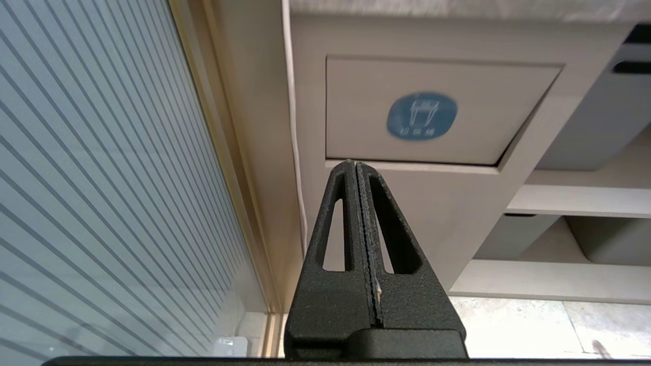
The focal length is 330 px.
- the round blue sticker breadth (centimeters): 9.6
